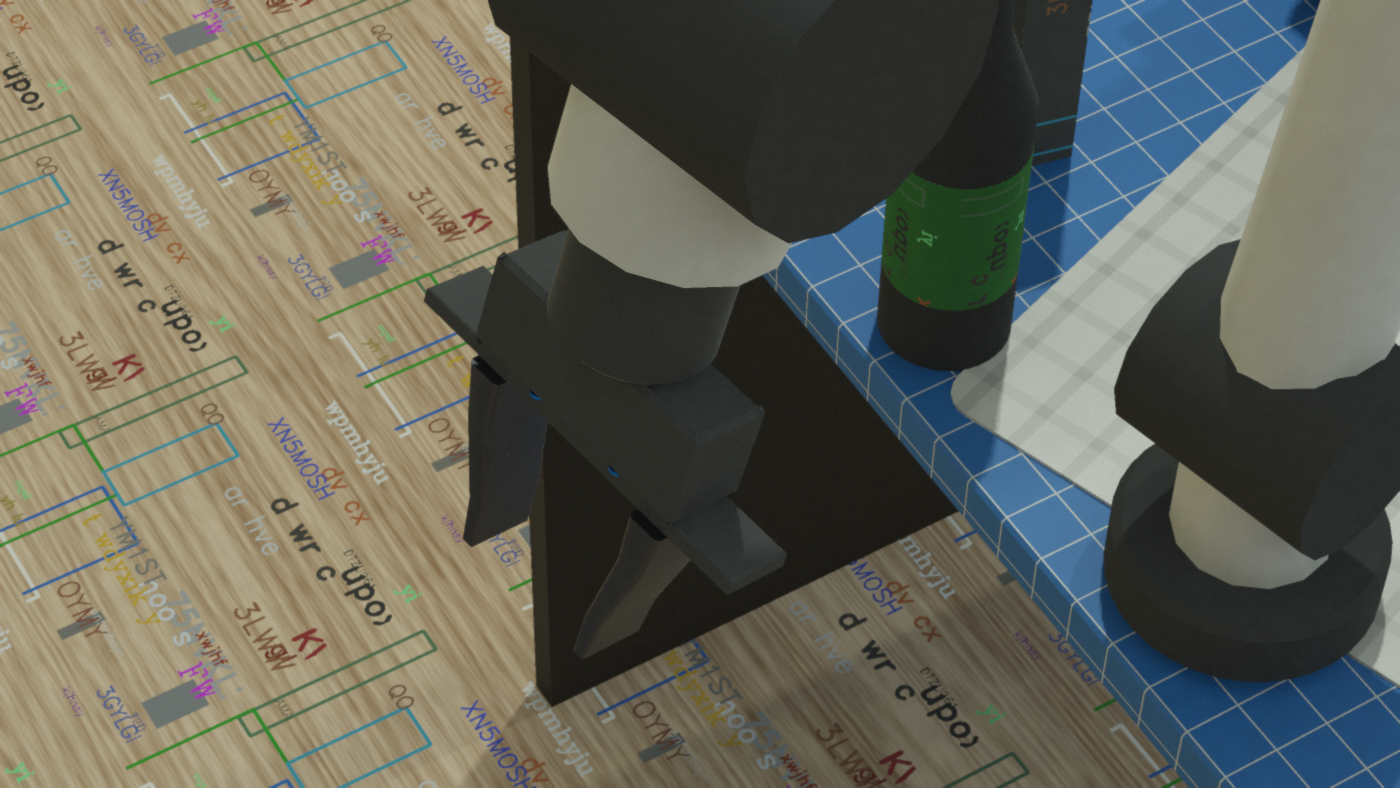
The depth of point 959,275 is 1.45 m.
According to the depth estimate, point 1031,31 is 1.51 m from the camera.
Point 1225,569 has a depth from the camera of 1.37 m.
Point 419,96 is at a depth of 2.47 m.
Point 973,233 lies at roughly 1.43 m from the camera.
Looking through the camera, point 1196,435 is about 1.31 m away.
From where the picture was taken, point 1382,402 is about 1.28 m away.
